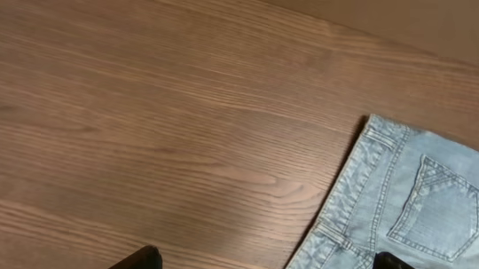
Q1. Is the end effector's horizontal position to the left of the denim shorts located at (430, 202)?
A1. Yes

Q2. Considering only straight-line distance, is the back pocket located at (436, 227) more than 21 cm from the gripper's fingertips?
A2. Yes

